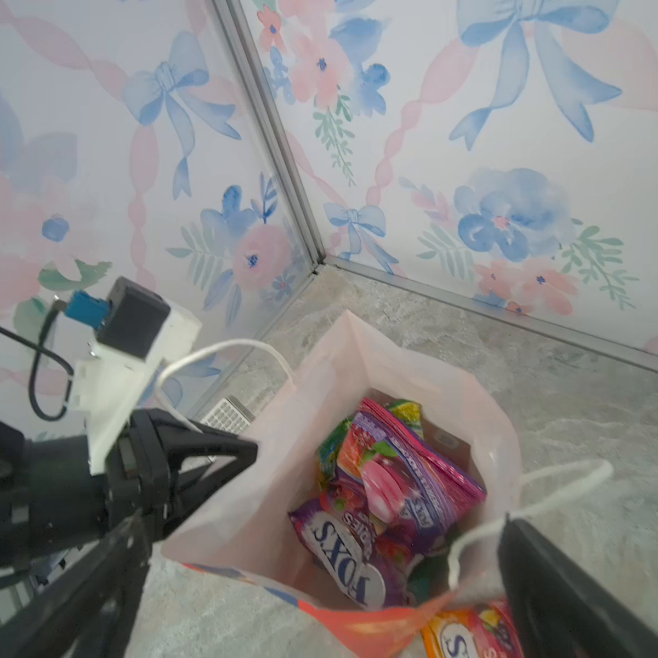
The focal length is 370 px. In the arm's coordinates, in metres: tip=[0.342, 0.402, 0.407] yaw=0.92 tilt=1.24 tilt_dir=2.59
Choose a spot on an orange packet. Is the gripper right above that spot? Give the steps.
Orange packet: at (475, 631)
Where the gripper would land: (402, 629)
Offset right in the picture ~ 0.046 m
Offset up in the picture ~ 0.017 m
Picture right, in the arm's axes = (cos(yaw), sin(yaw)) = (cos(0.92), sin(0.92)) = (0.606, 0.796)
Picture up, in the arm's axes = (-sin(yaw), cos(yaw)) = (-0.796, 0.606)
Move = offset right * picture right + offset up * picture up = 0.046 * (0.606, 0.796) + 0.017 * (-0.796, 0.606) = (0.014, 0.047) m
Goal = tip + move = (0.342, 0.402) + (0.014, 0.047) = (0.356, 0.449) m
Length of the move = sqrt(0.014**2 + 0.047**2) = 0.049 m
Lined up (within 0.02 m)? 0.049 >= 0.02, so no
